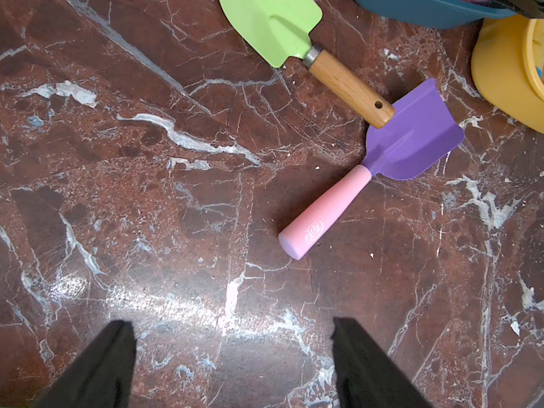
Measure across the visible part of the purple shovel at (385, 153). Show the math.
Actual size ≈ 19.9 cm
Edges: (280, 232), (447, 108)
Size in the image = √((447 - 280)² + (232 - 108)²) = 208 px
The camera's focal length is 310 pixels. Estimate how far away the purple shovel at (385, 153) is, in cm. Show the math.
Depth = focal length · actual size / size in the image = 310 · 19.9 / 208 = 29.7 cm
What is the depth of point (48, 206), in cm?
24.8
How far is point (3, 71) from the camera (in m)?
0.241
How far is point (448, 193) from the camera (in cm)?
32.3
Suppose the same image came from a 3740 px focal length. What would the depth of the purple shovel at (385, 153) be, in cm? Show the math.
Depth = focal length · actual size / size in the image = 3740 · 19.9 / 208 = 357.8 cm
